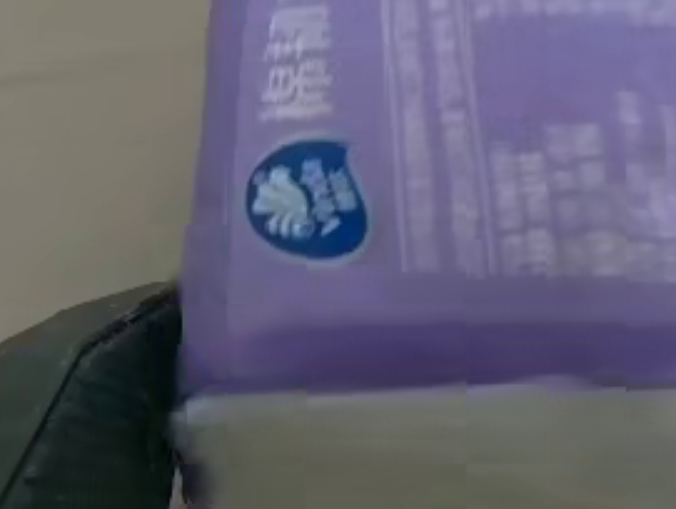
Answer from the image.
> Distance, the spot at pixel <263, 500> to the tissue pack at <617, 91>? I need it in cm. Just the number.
5.1
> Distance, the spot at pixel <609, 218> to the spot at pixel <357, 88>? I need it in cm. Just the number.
2.7
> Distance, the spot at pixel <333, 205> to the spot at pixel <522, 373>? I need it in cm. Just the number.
2.2
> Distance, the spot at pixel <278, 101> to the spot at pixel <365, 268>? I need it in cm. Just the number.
2.1
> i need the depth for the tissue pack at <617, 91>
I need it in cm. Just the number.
9.3
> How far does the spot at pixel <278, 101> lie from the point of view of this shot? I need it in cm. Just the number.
9.6
